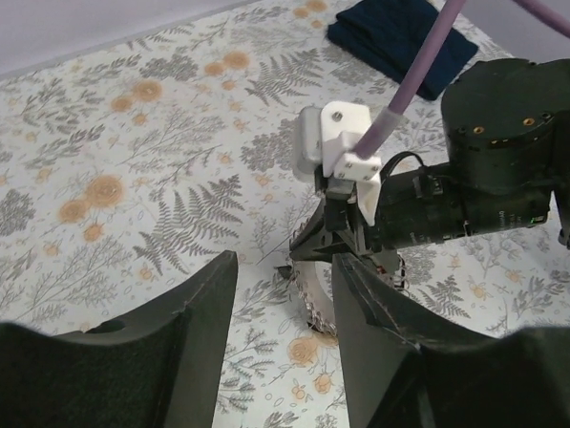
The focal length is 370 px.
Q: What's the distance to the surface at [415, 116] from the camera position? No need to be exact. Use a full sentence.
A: In this image, the depth of the surface at [415, 116] is roughly 58 cm.
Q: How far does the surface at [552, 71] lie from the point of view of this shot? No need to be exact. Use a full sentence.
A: The surface at [552, 71] appears at a camera distance of 18 cm.
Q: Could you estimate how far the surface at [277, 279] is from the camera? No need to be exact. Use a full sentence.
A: In this image, the depth of the surface at [277, 279] is roughly 43 cm.
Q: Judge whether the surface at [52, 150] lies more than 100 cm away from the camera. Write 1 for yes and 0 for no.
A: 0
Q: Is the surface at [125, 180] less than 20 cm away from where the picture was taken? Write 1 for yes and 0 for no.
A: 0
